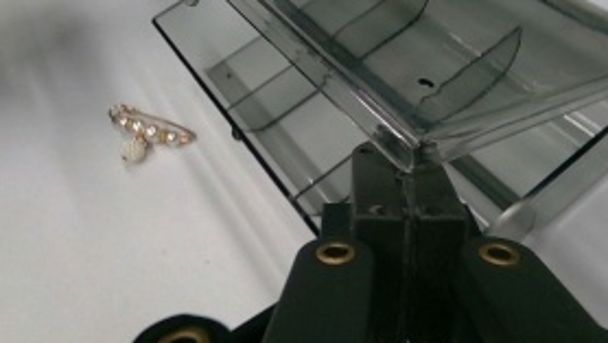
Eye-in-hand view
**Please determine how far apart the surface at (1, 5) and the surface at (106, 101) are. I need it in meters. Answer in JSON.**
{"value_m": 0.17}

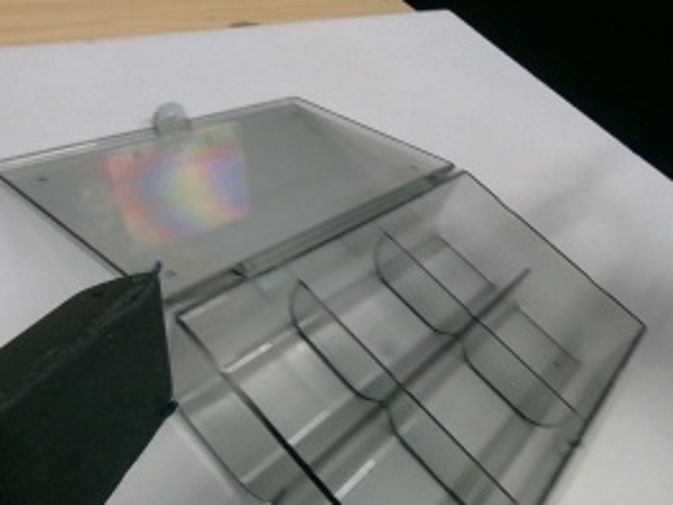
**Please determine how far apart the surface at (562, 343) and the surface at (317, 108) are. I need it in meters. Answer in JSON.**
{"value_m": 0.21}

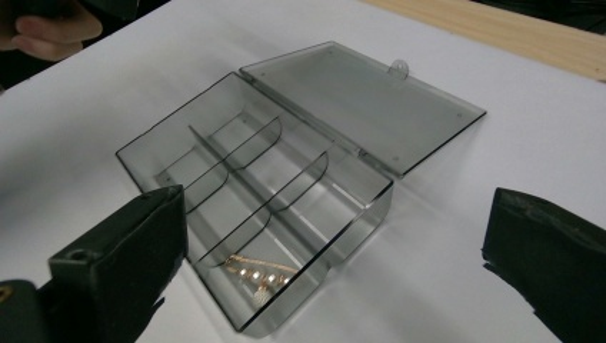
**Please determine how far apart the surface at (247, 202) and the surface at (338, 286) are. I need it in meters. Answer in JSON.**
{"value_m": 0.10}

